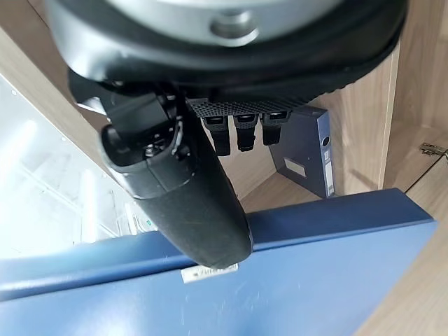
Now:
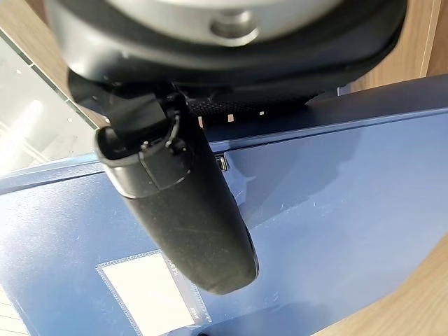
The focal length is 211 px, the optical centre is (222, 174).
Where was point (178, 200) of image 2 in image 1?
moved
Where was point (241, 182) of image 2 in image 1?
hidden
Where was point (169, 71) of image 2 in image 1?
on the gripper
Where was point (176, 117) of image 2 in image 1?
on the gripper
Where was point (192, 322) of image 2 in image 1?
out of view
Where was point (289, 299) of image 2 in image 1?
[273, 322]
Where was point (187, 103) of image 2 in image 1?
on the gripper
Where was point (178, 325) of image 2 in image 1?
out of view
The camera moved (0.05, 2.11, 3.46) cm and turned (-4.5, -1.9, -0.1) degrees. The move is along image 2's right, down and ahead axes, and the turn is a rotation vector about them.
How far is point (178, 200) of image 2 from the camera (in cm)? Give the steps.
Same point in image 1: it moved, so can't triangulate
Depth ≈ 6.3 cm
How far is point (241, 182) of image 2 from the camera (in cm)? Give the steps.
Same point in image 1: hidden, so can't triangulate
Depth ≈ 10.6 cm
